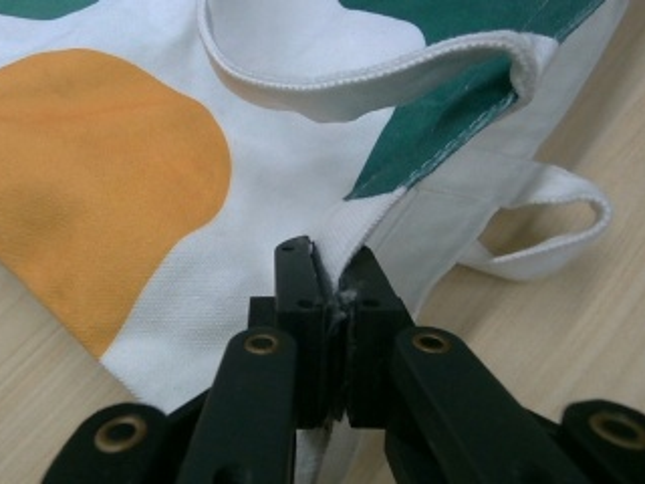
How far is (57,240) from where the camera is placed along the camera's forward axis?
0.151 meters

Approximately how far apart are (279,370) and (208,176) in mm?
117

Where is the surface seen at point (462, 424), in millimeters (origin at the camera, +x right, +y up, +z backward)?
(17, -23, -55)

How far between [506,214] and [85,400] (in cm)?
16.4

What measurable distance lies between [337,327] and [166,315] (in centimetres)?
7.1

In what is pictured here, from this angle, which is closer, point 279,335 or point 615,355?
point 279,335

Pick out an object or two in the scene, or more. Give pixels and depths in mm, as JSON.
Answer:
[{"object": "white hem", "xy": [361, 216], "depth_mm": 101}]

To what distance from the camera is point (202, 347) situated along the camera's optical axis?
13.0 centimetres

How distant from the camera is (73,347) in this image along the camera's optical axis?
157mm

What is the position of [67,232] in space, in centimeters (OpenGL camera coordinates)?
(-9.3, 0.3, -15.2)

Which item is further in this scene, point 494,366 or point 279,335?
point 494,366

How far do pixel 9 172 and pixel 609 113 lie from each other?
0.233 meters

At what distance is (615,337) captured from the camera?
0.141 metres

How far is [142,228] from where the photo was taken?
0.500 feet

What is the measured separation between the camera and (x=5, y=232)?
152 millimetres

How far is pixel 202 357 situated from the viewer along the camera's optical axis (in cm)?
12.9

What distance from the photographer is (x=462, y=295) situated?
5.66 inches

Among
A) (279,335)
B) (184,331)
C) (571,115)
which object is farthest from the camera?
(571,115)
